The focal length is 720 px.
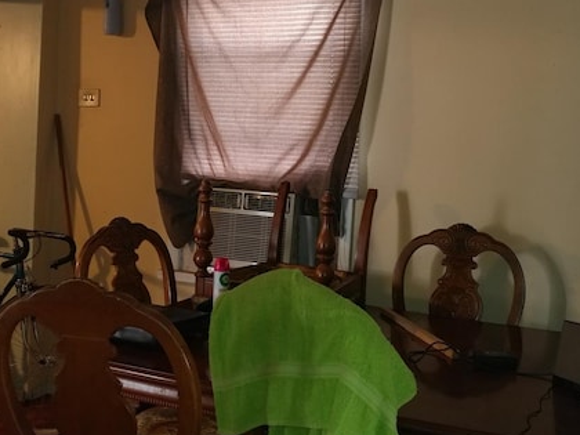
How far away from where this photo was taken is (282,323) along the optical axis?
1.34 meters

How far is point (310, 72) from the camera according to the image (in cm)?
298

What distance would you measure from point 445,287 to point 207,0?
65.0 inches

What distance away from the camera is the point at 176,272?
3.44m

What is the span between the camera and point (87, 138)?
3678 millimetres

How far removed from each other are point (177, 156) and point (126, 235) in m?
0.79

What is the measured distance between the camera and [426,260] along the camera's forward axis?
2870 millimetres

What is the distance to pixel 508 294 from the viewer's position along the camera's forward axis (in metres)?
2.70

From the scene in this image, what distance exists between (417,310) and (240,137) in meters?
1.07

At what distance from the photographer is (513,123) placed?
2675 mm

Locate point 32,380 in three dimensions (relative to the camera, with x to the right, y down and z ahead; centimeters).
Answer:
(-129, 82, 367)

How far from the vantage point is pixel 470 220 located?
2.77m

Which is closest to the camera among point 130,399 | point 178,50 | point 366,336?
point 366,336

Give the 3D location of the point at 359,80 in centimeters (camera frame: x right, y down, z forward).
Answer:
(28, -55, 288)

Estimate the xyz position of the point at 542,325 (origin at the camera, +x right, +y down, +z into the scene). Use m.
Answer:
(0.94, 0.40, 2.64)

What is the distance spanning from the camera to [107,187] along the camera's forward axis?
12.0ft

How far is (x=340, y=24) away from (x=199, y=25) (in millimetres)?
691

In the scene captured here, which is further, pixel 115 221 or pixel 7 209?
pixel 7 209

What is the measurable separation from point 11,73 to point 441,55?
218 cm

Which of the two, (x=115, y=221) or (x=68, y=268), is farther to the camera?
(x=68, y=268)

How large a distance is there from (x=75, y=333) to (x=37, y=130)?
2482mm

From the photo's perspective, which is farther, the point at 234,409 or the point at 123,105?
the point at 123,105

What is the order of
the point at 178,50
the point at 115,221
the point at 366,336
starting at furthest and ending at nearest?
1. the point at 178,50
2. the point at 115,221
3. the point at 366,336
